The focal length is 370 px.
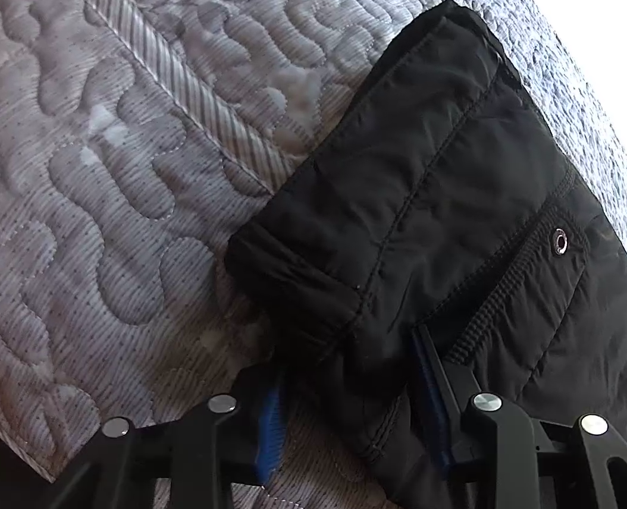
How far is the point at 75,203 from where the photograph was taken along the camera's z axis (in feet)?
0.340

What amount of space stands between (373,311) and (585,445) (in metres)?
0.066

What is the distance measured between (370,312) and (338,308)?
10 mm

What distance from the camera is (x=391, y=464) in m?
0.104

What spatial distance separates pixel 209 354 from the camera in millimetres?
116

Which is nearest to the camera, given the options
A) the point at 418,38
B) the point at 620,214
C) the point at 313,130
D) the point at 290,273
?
the point at 290,273

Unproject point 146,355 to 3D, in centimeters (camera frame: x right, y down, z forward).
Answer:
(-5.4, 3.2, 10.5)

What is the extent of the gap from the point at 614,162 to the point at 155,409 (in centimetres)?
59.6

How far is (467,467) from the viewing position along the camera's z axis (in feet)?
0.202

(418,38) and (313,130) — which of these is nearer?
(418,38)

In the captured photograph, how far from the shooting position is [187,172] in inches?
4.86

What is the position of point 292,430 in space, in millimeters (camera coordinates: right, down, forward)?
(-9, 63, 121)

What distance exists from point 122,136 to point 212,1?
0.080m

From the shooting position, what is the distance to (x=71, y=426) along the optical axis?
90mm

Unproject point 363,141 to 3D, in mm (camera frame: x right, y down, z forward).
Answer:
(15, -35, 109)

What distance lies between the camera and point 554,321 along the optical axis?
0.409ft

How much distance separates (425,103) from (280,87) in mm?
63

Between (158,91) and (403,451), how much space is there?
0.155 meters

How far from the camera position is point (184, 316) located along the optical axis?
0.376ft

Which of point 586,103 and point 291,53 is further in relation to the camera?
point 586,103

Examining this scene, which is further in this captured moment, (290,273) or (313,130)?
(313,130)

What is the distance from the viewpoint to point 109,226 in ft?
0.354

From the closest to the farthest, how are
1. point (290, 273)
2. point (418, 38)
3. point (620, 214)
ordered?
point (290, 273)
point (418, 38)
point (620, 214)
